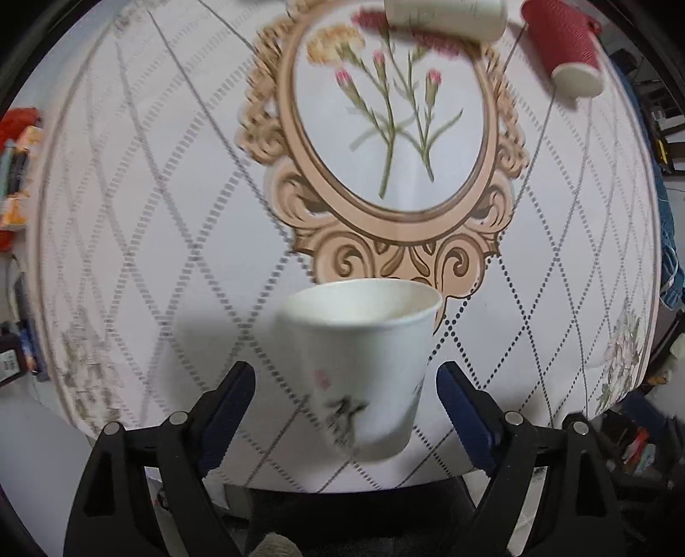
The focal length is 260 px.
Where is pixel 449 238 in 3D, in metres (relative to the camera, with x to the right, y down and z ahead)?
(0.069, -0.035, 0.161)

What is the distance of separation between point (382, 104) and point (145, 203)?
0.191 metres

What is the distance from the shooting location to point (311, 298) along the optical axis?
159 mm

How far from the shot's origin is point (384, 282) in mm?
158

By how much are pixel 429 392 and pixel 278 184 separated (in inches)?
6.98

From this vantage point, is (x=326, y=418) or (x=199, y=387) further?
(x=199, y=387)

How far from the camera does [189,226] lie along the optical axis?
0.155 m

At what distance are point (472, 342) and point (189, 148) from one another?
252 mm

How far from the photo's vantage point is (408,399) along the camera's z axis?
0.112 meters

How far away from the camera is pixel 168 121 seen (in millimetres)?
143

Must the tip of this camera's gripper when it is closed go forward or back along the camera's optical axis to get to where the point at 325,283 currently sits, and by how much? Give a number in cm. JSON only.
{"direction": "forward", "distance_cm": 3.2}

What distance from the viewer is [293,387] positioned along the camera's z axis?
17.1 cm

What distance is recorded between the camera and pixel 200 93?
0.462 feet

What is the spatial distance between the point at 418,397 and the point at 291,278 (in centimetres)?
10.2

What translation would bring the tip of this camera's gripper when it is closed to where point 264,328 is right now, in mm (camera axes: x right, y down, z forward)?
(-52, -10, 35)

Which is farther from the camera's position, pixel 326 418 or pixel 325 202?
pixel 325 202

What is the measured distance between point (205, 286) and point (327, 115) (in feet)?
0.469

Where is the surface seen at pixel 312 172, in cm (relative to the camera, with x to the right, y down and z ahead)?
(-2.0, -7.5, 15.4)

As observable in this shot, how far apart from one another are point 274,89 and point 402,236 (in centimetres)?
14.2

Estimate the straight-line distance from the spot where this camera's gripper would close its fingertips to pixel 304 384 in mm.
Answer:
57

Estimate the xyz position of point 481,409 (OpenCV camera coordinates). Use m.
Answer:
(0.047, 0.040, 0.074)

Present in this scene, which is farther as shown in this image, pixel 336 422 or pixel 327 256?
pixel 327 256

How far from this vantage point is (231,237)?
0.157 metres

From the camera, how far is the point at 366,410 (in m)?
0.106

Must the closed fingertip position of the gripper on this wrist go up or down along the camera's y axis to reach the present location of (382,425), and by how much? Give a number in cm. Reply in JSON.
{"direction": "down", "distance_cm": 2.8}
